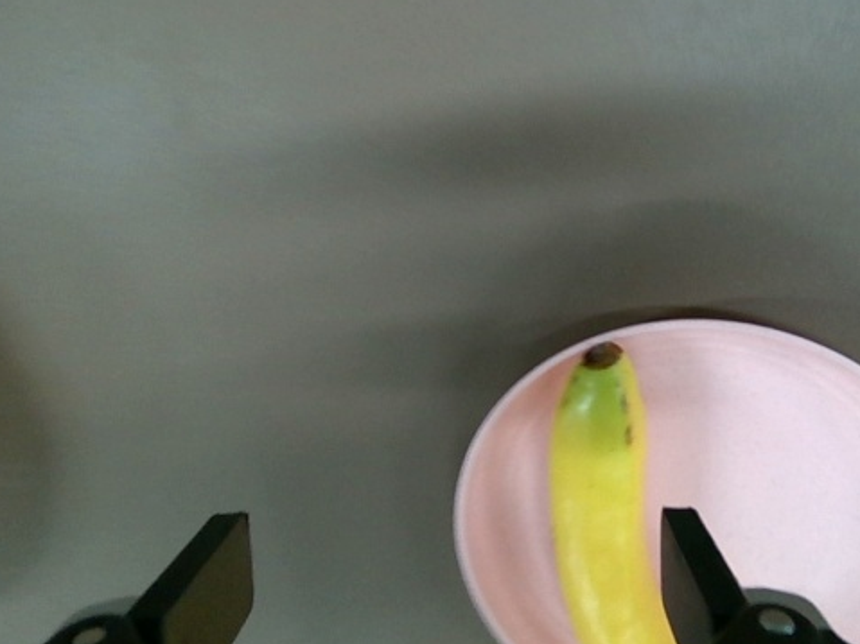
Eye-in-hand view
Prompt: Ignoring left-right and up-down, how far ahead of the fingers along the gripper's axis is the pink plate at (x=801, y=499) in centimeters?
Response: 11.1

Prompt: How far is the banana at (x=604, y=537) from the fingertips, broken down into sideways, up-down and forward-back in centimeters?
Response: 5.2 right, then 5.8 down, then 10.1 forward

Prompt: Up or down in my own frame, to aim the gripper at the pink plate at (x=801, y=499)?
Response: down

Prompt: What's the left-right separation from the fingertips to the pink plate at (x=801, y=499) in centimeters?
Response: 13.4 right

